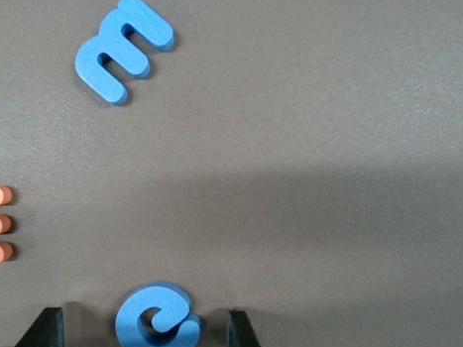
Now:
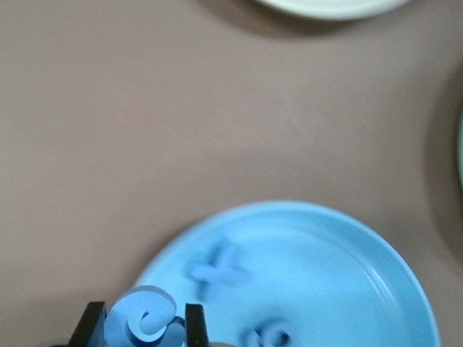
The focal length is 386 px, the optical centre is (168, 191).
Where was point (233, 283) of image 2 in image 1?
out of view
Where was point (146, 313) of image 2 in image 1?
moved
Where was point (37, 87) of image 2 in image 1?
out of view
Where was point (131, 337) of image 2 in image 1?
moved
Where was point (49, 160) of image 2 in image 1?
out of view
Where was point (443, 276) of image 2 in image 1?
out of view
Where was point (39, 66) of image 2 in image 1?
out of view
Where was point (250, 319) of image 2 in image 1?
out of view
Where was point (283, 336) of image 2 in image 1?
out of view
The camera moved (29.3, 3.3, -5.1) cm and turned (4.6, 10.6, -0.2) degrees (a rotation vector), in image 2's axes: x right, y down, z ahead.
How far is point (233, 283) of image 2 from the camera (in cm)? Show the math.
Match in image 1: out of view, so can't triangulate
Depth by eye ~ 23.0 cm
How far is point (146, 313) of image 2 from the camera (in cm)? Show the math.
Match in image 1: it moved, so can't triangulate
Depth by eye ~ 15.5 cm
